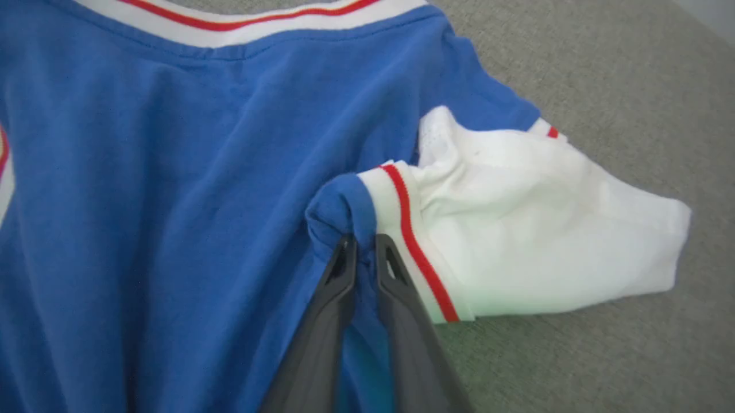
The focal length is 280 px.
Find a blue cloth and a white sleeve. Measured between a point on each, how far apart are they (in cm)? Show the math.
Blue cloth: at (190, 148), depth ≈ 11.2 cm
White sleeve: at (529, 236), depth ≈ 10.9 cm
Difference in the image plane ≈ 13.8 cm
Depth difference = 11.2 − 10.9 = 0.3 cm
Straight-line distance = √(difference in the image plane² + depth difference²) = √(13.8² + 0.3²) = 13.8 cm
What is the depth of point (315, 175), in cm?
10.6
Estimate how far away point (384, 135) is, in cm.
11.5
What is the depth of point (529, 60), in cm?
13.7
